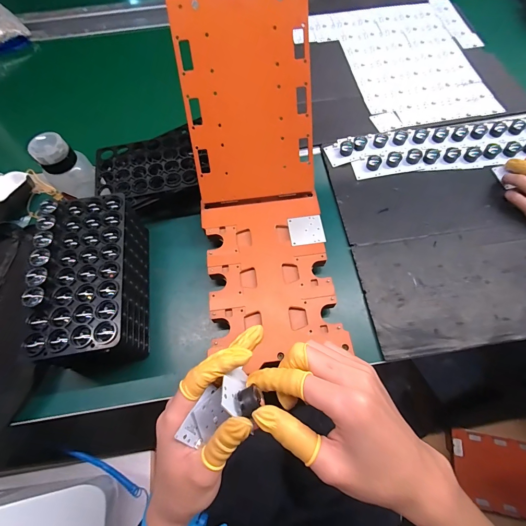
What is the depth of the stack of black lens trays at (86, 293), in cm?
37.1
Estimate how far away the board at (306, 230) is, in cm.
41.4
